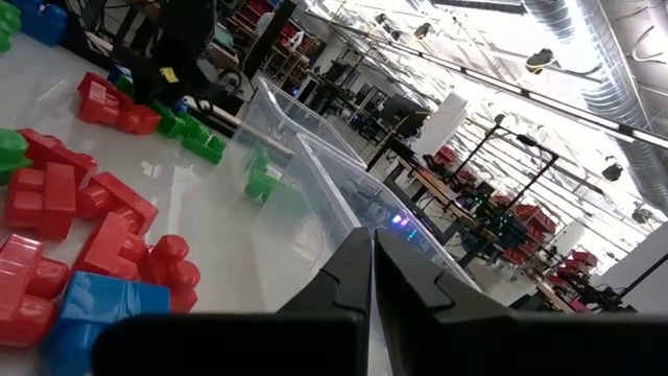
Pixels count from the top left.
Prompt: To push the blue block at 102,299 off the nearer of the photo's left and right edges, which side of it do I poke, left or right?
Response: Right

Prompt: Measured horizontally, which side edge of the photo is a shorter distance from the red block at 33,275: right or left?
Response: Left

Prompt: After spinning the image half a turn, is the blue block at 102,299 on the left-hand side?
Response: No

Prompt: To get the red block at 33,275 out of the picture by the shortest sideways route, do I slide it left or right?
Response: Left

